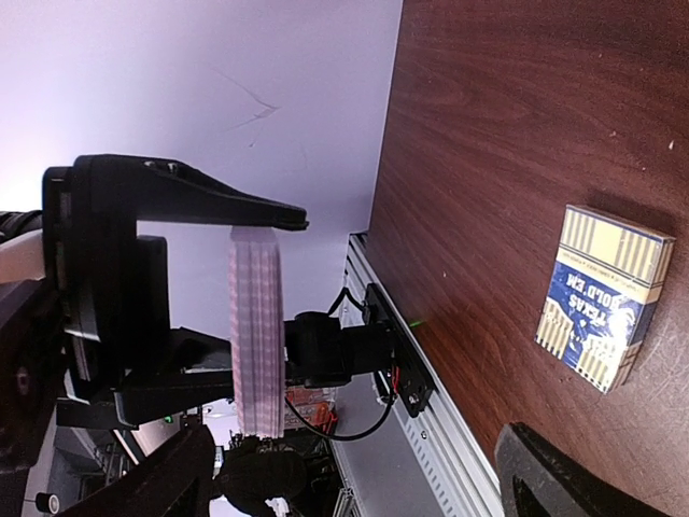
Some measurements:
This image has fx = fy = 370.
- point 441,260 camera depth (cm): 36
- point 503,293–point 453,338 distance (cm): 9
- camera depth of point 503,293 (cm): 27
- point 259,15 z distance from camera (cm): 39
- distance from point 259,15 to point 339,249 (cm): 39
